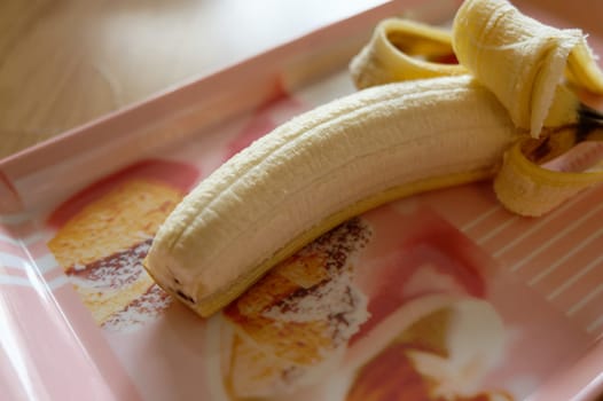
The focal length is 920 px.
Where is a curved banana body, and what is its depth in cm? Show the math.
Location: (325, 179)
Edge pixels: (149, 268), (493, 96)
Apparent size = √((493 − 149)² + (268 − 96)²) = 385 px
True size ≈ 13.5 cm
Depth = focal length × true size ÷ apparent size = 920 × 13.5 ÷ 385 = 32.3 cm
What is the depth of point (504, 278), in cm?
32.7
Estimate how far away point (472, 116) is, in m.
0.337
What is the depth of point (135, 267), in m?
0.332
